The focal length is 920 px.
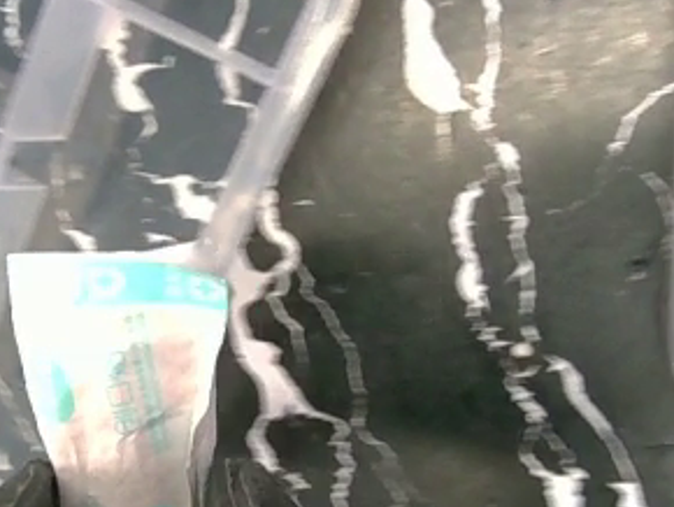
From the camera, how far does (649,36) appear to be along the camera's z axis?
193 millimetres

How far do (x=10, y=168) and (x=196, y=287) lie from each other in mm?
115

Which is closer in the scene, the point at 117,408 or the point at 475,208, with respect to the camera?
the point at 117,408

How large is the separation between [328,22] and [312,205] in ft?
0.13

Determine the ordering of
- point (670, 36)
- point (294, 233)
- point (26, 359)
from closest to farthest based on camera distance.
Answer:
point (26, 359) < point (670, 36) < point (294, 233)

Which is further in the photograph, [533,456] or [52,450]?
[533,456]

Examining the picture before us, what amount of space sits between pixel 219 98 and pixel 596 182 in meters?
0.08

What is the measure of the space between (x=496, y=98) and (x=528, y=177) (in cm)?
1.8

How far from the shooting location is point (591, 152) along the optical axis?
0.20 meters

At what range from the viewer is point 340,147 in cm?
20.9

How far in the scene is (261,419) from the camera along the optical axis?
0.22m

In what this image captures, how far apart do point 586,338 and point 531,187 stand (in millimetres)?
34

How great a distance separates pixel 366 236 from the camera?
21.0 cm

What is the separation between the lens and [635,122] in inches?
7.68

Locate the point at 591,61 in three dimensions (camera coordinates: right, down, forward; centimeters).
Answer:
(4.9, -3.7, 19.6)

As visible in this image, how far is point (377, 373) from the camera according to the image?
0.21 meters

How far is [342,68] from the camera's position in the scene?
207 mm

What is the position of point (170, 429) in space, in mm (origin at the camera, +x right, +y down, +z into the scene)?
(-25, 26, 133)

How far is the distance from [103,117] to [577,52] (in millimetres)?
106

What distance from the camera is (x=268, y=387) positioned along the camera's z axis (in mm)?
219

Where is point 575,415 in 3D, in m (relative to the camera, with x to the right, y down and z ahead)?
(0.050, 0.035, 0.203)

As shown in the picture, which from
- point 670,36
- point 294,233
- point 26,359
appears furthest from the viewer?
point 294,233

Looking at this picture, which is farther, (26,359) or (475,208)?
(475,208)
